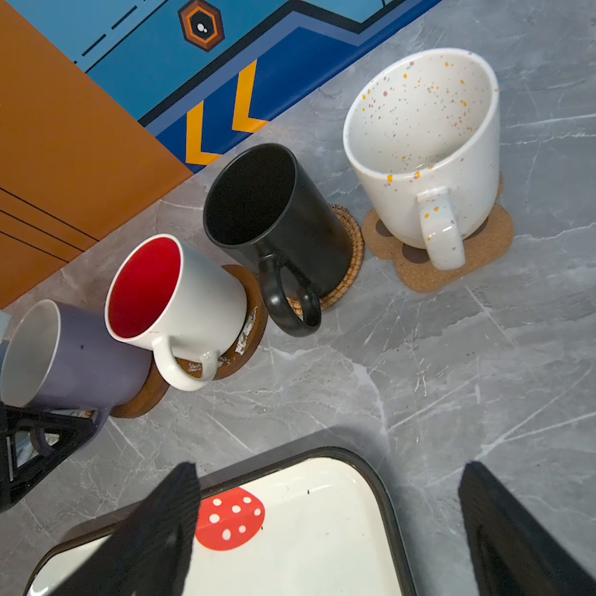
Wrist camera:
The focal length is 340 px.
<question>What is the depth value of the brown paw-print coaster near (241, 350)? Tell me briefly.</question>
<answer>Around 30.2 cm.</answer>
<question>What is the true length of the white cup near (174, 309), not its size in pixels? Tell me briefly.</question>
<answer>Approximately 11.0 cm.</answer>
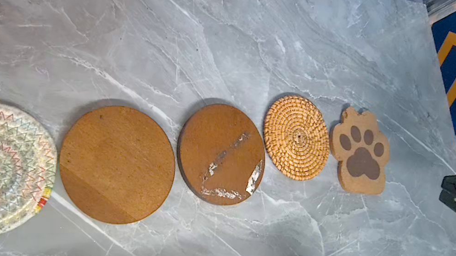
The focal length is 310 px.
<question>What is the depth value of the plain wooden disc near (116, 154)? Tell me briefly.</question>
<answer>Around 30.1 cm.</answer>
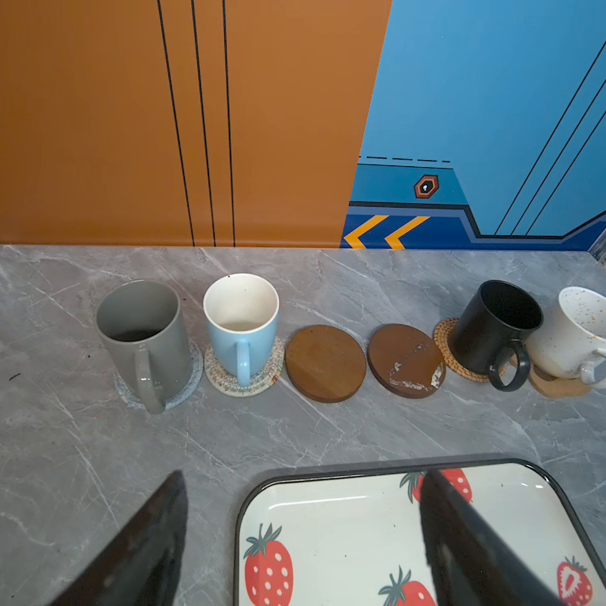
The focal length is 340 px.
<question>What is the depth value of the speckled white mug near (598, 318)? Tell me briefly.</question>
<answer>Around 47.4 cm.</answer>
